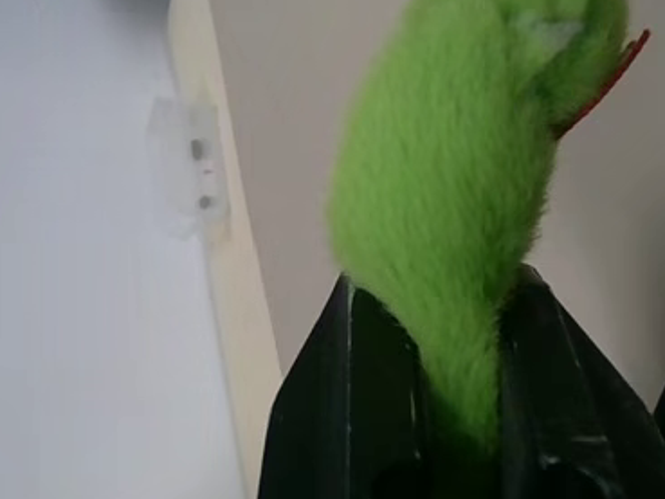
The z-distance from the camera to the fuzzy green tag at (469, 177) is 6.8 cm.
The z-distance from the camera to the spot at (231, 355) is 58.8 cm.
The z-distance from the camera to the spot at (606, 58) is 7.4 cm.
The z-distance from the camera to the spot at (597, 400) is 6.5 cm.
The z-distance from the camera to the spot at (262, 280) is 46.3 cm.
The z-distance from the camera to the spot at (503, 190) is 6.9 cm.
